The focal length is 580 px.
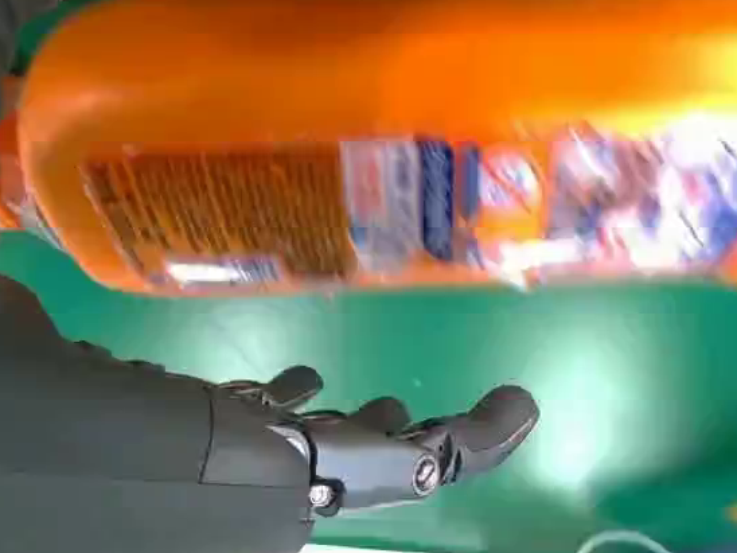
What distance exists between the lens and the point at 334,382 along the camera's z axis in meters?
0.367

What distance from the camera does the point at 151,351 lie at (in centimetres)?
35.9

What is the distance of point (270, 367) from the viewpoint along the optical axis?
362 mm

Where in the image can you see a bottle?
(492, 135)

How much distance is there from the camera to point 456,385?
13.86 inches
